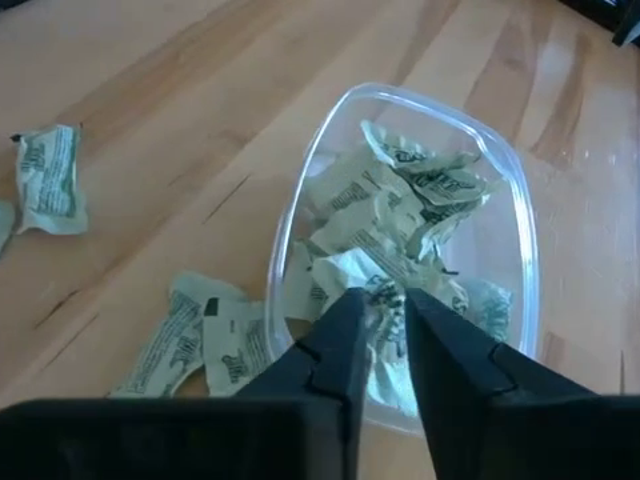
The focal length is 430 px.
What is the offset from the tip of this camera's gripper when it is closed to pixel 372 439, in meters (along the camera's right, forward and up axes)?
(0.001, 0.053, -0.056)

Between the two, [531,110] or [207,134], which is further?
[531,110]

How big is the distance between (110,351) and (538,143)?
286 millimetres

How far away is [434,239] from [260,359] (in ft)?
0.298

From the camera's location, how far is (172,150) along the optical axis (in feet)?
0.689

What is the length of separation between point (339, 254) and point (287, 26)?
0.663ft

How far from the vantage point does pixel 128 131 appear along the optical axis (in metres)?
0.210

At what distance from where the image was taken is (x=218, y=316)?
0.162m

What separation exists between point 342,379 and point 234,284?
123mm

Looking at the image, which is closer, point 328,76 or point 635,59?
point 328,76

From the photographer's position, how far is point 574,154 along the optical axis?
0.981ft

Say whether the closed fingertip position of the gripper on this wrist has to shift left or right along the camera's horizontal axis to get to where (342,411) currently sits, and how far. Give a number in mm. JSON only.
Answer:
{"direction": "left", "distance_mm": 16}

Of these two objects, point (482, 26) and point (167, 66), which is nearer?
point (167, 66)

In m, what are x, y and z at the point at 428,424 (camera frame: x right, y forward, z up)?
(0.022, 0.086, -0.037)

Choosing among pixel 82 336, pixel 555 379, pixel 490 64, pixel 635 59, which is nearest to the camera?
pixel 555 379

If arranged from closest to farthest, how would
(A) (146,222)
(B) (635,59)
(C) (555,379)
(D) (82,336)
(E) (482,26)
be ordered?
(C) (555,379)
(D) (82,336)
(A) (146,222)
(E) (482,26)
(B) (635,59)

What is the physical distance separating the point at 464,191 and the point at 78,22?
0.726 feet

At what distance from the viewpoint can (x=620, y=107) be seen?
0.358 m

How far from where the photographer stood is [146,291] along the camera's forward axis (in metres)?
0.171

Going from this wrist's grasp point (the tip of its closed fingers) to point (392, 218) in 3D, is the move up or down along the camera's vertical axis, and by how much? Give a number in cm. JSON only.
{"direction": "up", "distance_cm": 2.7}

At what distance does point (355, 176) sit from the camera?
16.5 cm

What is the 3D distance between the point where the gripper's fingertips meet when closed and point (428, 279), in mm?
63

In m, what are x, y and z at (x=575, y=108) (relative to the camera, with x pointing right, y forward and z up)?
(0.206, 0.334, 0.106)

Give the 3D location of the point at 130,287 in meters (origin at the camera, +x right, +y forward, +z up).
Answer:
(-0.072, 0.170, -0.018)

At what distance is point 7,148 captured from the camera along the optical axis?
0.189 metres

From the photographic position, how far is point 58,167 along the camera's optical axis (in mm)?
179

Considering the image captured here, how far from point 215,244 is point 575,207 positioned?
22.3cm
